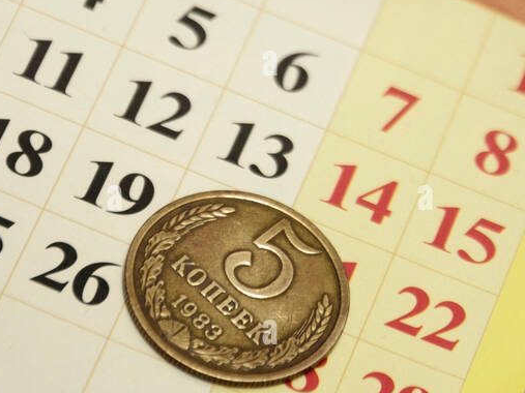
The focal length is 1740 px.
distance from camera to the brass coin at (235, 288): 8 inches
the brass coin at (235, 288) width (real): 1 inch
